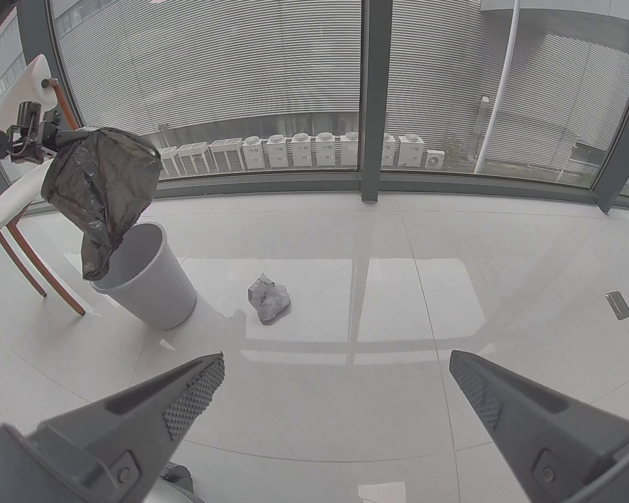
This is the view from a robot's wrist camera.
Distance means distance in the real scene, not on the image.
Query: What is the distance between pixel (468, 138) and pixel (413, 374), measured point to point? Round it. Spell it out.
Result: Ninety-three centimetres.
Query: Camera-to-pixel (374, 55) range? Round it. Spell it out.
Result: Fifty-five centimetres.
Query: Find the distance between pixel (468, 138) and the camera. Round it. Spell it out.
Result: Eighty-two centimetres.
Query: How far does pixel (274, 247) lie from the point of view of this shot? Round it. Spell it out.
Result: Seventy-nine centimetres.
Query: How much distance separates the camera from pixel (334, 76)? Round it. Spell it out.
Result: Seventy-four centimetres.
